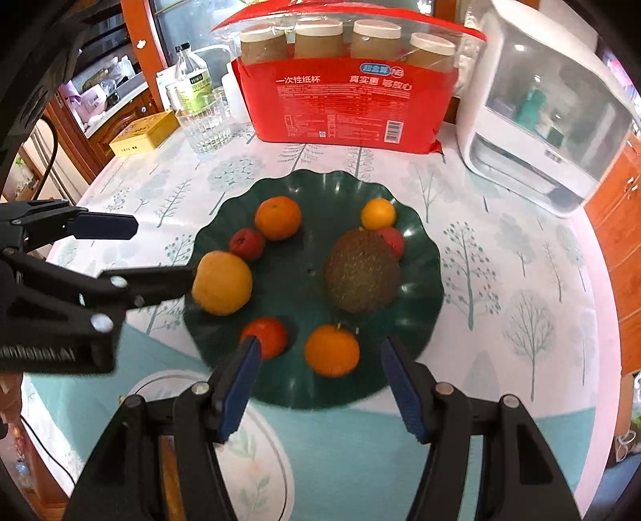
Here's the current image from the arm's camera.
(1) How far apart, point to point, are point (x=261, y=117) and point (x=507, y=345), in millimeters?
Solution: Approximately 420 millimeters.
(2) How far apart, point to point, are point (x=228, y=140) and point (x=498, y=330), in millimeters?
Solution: Approximately 476 millimeters.
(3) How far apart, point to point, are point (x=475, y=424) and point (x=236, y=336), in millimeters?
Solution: Approximately 190 millimeters.
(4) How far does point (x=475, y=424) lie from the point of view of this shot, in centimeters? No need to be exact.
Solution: Approximately 6 centimeters.
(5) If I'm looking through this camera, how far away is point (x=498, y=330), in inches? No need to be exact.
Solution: Approximately 8 inches.
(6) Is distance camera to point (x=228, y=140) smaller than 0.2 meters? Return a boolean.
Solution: False
